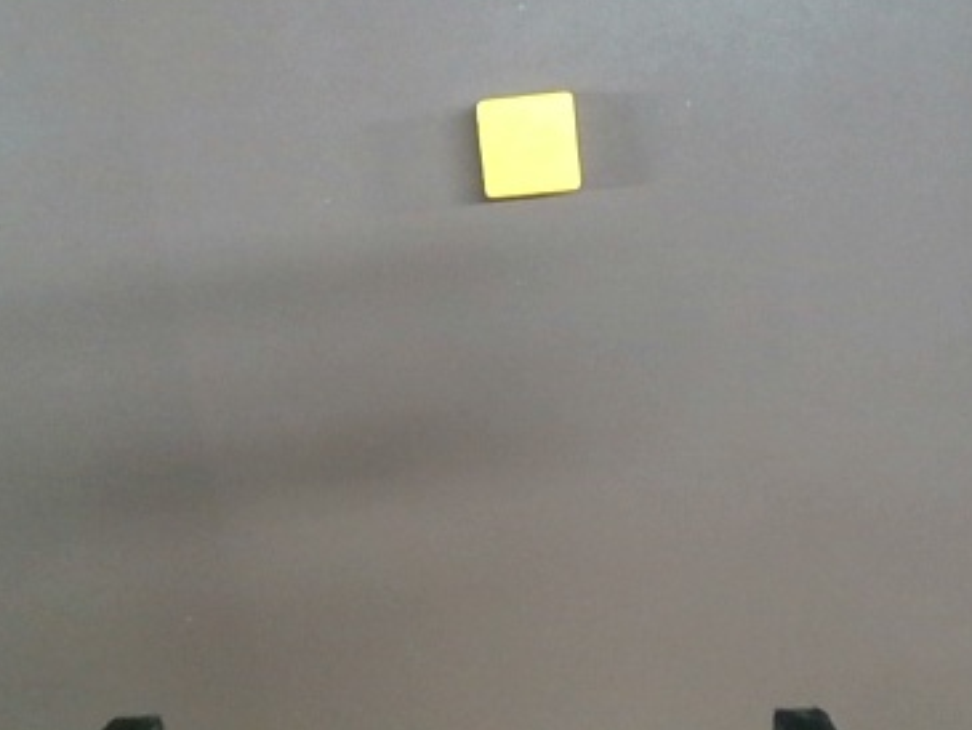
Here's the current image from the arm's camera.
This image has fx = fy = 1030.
### In the wrist-mounted camera's picture, how far above or below the tool's aim does the block at (528,134) appear?
up: 0.128 m

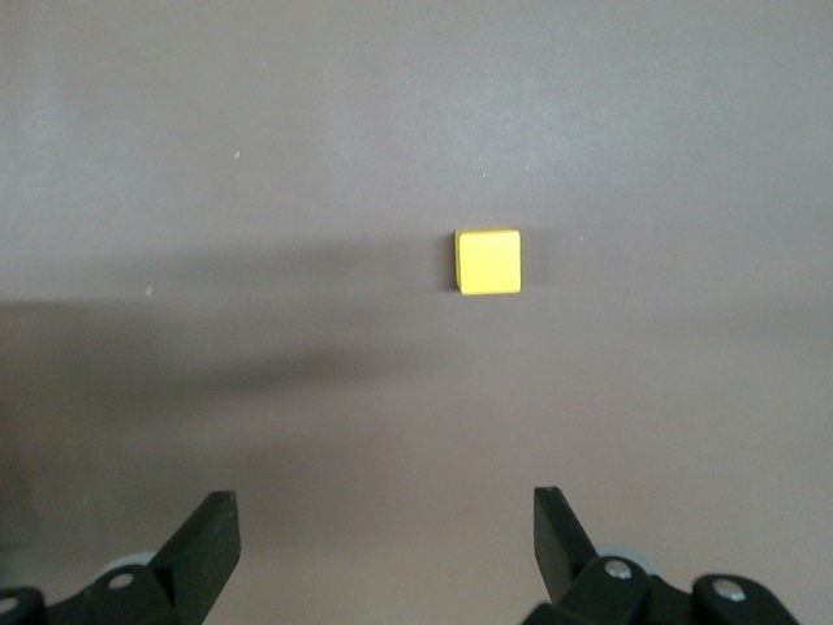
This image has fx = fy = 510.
### In the wrist-mounted camera's picture, how far above or below the tool's aim does the block at (487,253) appear?
up: 0.080 m

